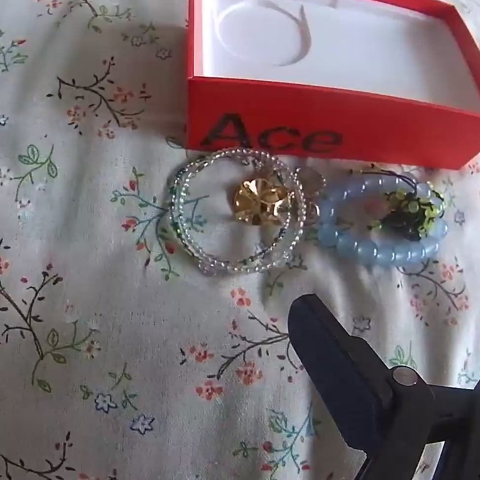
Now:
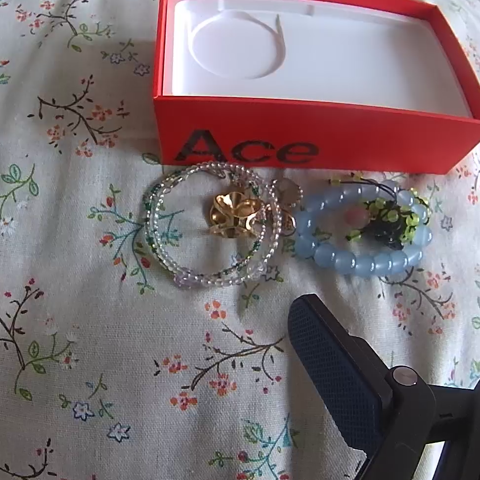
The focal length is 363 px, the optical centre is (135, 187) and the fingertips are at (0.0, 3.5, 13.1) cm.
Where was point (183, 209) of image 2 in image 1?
[208, 195]
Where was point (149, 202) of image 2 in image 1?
[174, 186]
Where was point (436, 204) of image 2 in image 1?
[450, 199]
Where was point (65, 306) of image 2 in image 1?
[86, 292]
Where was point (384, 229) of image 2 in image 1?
[404, 219]
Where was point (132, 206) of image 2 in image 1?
[156, 190]
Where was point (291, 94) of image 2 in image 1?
[317, 83]
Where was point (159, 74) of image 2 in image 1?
[191, 55]
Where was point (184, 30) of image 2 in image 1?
[211, 15]
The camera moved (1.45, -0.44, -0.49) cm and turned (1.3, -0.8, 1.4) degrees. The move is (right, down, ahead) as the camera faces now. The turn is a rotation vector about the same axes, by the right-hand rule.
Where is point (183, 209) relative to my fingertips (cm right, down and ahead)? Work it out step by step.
In image 1: (208, 195)
Lens distortion: small
With the camera's turn undone = (208, 195) rotated by (-1.3, 0.8, -1.4) degrees = (214, 201)
Parallax in x = 214 - 183 = 31 px
Pixels from centre = 214 - 135 = 79 px
Depth = (focal length · move right - pixels from centre · move ahead) / parallax = (363 · 1.45 - 79 · (-0.49)) / 31 = (526.35 - (-38.71)) / 31 = 565.06 / 31 = 18.2 cm
Right of the camera = (x - centre x) · depth / focal length = (183 - 135) · 18.2 / 363 = 2.4 cm
Down from the camera = (y - centre y) · depth / focal length = (209 - 187) · 18.2 / 363 = 1.1 cm
Offset = (right, down, depth) - fingertips = (2.4, 1.1, 18.2) - (0.0, 3.5, 13.1) = (2.4, -2.4, 5.1) cm
Would closing now pinch that exact spot? no
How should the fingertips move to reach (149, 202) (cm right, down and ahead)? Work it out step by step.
In image 1: (174, 186)
Lens distortion: small
With the camera's turn undone = (174, 186) rotated by (-1.3, 0.8, -1.4) degrees = (179, 193)
Parallax in x = 179 - 149 = 30 px
Pixels from centre = 179 - 135 = 44 px
Depth = (focal length · move right - pixels from centre · move ahead) / parallax = (363 · 1.45 - 44 · (-0.49)) / 30 = (526.35 - (-21.56)) / 30 = 547.91 / 30 = 18.3 cm
Right of the camera = (x - centre x) · depth / focal length = (149 - 135) · 18.3 / 363 = 0.7 cm
Down from the camera = (y - centre y) · depth / focal length = (202 - 187) · 18.3 / 363 = 0.8 cm
Offset = (right, down, depth) - fingertips = (0.7, 0.8, 18.3) - (0.0, 3.5, 13.1) = (0.7, -2.7, 5.2) cm
Would closing now pinch that exact spot? no
